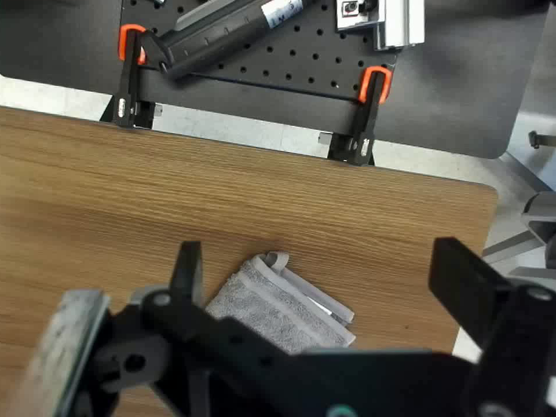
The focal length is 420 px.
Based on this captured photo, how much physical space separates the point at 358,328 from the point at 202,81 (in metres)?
0.368

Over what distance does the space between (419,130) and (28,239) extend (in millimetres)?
495

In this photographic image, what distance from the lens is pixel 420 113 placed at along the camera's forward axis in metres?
0.516

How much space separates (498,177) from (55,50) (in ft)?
3.884

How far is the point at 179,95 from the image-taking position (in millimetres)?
490

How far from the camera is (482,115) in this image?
0.521 meters

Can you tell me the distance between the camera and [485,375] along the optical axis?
80mm

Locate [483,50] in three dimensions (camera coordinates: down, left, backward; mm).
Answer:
(-181, -234, -505)

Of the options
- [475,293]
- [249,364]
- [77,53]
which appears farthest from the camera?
[77,53]

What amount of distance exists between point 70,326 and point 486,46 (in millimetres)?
540

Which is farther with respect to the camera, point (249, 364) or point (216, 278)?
point (216, 278)

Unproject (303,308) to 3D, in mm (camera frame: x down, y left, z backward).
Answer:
(128, -32, -543)

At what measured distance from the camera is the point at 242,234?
0.526 m

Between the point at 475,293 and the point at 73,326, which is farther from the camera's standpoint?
the point at 475,293

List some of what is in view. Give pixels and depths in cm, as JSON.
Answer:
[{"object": "black perforated board", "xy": [275, 69], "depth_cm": 48.6}, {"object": "towel", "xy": [275, 310], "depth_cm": 54.5}]

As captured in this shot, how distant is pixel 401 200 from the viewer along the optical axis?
0.532 metres

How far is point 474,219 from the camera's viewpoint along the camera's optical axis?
1.780 feet

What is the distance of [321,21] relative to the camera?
0.479 metres
